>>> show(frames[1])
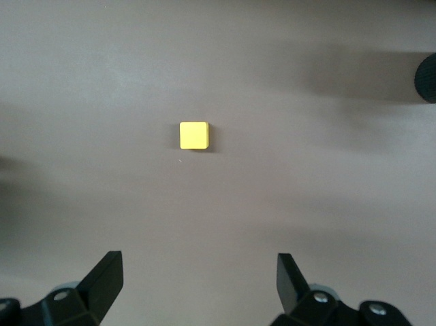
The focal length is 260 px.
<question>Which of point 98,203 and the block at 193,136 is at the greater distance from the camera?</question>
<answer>Point 98,203 is farther.</answer>
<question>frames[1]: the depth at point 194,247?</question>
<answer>It's about 22.5 inches away.</answer>
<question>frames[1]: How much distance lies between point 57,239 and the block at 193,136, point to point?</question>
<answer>The distance is about 15.7 inches.</answer>
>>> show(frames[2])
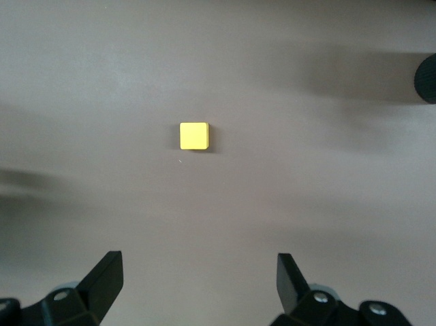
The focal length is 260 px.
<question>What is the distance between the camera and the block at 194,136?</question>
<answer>Maybe 19.2 inches.</answer>
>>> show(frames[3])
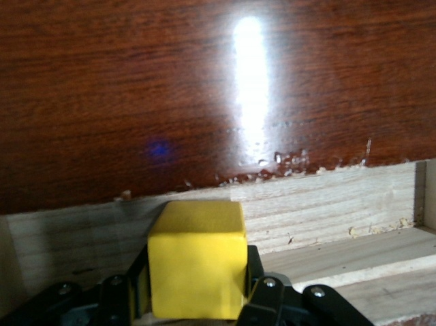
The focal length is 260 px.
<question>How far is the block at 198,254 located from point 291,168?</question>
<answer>Roughly 2.6 inches.</answer>
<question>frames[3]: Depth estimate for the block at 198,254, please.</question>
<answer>Around 5.0 inches.</answer>
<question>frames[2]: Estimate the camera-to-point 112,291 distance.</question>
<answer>5.4 inches.</answer>
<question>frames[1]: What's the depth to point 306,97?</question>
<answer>The depth is 20.4 inches.</answer>
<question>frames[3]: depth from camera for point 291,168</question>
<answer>About 3.7 inches from the camera.</answer>
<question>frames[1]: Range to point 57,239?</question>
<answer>Looks like 23.1 inches.</answer>
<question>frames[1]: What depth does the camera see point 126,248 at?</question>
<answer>Somewhere near 22.9 inches.</answer>
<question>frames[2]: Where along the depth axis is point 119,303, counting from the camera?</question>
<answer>Roughly 23.6 inches.</answer>
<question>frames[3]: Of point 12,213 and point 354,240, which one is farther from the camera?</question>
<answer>My answer is point 354,240.</answer>
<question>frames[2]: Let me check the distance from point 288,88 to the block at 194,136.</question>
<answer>I'd say 8.2 inches.</answer>
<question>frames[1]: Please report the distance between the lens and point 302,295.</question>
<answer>Depth: 4.4 inches.</answer>
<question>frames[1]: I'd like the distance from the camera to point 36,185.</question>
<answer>Somewhere near 22.5 inches.</answer>
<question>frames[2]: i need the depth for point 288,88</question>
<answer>Somewhere near 20.4 inches.</answer>
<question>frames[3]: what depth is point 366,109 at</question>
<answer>About 3.8 inches from the camera.</answer>
